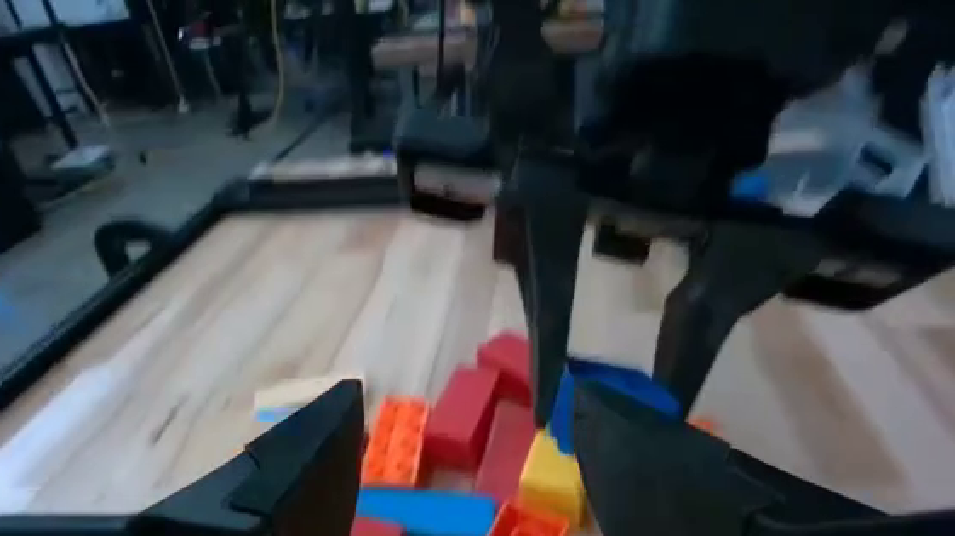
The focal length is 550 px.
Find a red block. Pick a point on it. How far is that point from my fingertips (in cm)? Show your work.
Where the fingertips would meet: pixel (466, 407), depth: about 11.0 cm
Red block: pixel (462, 416), depth: about 30.9 cm
Ahead = object depth - fingertip depth = 30.9 - 11.0 = 19.9 cm
Right of the fingertips: about 1.6 cm
Down from the fingertips: about 4.0 cm
Straight-line distance = sqrt(ahead^2 + right^2 + down^2) = sqrt(19.9^2 + 1.6^2 + 4.0^2) = 20.4 cm
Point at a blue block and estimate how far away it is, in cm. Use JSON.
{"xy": [446, 518], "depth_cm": 27.2}
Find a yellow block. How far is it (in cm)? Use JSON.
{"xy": [552, 485], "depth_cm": 26.3}
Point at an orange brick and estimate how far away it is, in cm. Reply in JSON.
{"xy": [394, 453], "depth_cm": 30.4}
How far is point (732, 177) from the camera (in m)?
0.189
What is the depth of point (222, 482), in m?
0.065
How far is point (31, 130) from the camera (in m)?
3.817
